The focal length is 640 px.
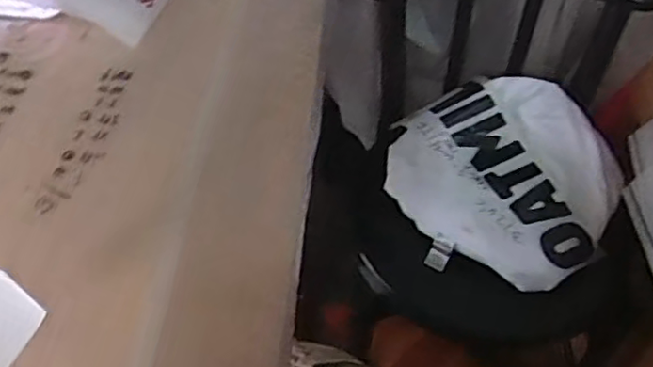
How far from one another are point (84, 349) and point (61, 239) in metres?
0.090

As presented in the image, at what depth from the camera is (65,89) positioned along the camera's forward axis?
0.514 metres

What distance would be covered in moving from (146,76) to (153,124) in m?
0.056

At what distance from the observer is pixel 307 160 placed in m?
0.473

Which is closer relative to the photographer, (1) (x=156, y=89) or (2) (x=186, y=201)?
(2) (x=186, y=201)

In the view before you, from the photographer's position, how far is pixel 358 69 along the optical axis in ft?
3.273

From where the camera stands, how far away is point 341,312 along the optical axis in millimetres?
1272

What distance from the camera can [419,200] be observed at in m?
0.856

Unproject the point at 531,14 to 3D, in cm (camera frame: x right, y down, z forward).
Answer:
(29.2, -24.1, 90.9)

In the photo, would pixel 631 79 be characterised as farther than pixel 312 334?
No

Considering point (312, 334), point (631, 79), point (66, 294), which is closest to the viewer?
point (66, 294)

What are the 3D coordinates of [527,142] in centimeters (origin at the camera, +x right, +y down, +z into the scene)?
(28.2, -5.7, 89.4)

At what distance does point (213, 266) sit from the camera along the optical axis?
409 mm

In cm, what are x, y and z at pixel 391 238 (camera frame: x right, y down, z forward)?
(8.7, 7.3, 84.8)

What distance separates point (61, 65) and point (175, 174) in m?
0.163

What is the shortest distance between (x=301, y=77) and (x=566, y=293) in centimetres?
48.7

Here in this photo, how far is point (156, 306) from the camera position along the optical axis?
38.4cm

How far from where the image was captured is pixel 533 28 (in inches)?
36.39

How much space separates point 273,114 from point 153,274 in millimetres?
162

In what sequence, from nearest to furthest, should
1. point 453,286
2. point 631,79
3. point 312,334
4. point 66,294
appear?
point 66,294, point 453,286, point 631,79, point 312,334

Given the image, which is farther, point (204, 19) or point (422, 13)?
point (422, 13)

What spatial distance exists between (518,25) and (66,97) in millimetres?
671

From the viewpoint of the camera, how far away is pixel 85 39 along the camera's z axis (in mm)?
546
